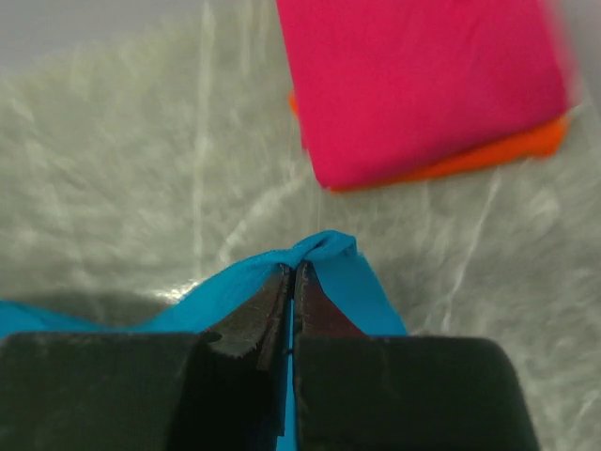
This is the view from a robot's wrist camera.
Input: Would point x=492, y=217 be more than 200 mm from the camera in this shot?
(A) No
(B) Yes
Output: B
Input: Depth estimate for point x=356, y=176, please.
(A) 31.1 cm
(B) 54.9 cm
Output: A
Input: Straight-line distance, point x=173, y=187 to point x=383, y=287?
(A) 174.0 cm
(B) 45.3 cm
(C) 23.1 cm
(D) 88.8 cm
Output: C
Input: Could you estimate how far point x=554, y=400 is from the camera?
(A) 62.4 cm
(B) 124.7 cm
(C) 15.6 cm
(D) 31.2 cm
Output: D
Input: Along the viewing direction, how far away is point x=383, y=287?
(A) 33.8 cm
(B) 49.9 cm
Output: A
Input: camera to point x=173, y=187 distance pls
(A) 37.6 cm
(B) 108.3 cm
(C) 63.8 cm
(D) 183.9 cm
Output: A
